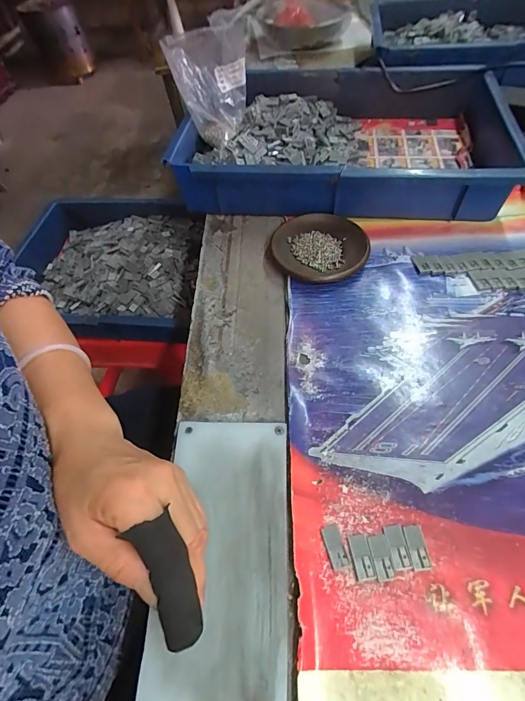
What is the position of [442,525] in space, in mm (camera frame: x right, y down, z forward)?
(135, 130, 282)

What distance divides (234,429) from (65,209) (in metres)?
0.678

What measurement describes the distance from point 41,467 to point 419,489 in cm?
26.9

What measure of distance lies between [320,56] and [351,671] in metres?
1.029

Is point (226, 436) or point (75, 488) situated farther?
point (226, 436)

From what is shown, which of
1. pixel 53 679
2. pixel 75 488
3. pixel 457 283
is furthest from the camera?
pixel 457 283

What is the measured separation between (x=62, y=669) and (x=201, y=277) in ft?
1.176

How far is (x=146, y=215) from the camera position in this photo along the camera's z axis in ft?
2.423

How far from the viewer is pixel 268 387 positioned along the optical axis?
1.172 ft

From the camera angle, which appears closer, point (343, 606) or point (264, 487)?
point (343, 606)

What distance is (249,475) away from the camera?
0.304m

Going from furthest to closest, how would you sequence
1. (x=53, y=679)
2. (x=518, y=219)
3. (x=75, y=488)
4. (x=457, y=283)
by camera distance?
(x=518, y=219)
(x=457, y=283)
(x=53, y=679)
(x=75, y=488)

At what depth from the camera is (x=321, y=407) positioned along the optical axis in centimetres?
34.0

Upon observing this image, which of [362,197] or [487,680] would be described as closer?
[487,680]

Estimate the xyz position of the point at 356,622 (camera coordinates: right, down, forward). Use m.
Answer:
(0.063, 0.180, 0.255)

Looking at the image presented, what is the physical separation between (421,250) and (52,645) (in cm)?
48.4

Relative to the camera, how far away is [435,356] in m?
0.361

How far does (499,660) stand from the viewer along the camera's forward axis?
0.238 m

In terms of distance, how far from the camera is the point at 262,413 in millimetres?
343

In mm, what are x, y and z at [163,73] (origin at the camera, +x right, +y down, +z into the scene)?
(-365, -1019, 1345)

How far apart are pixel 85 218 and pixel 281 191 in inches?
20.23

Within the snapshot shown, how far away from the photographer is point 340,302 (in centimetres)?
40.7

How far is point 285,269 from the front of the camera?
42.3 cm
